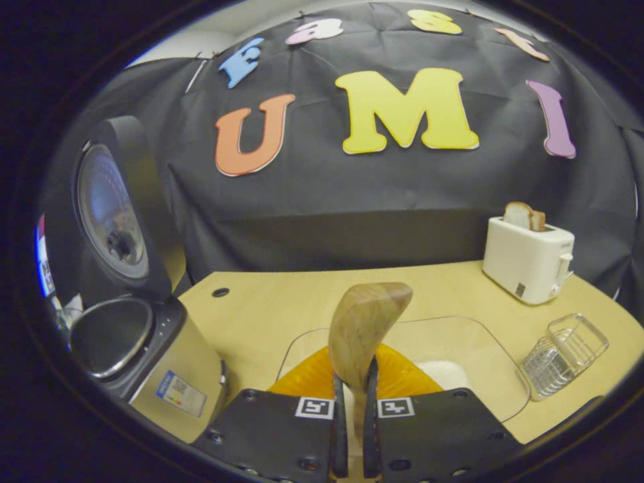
> Tell me the distance between the camera and the wooden spoon at (367,323). Tell me briefly.
7.9 centimeters.
> Is the wooden table at (273,302) more than 30 centimeters from where the picture was taken? Return a boolean.
true
> Which sits further from the lens, point (475,298) or the white toaster at (528,261)? Answer in a sentence.
Point (475,298) is more distant.
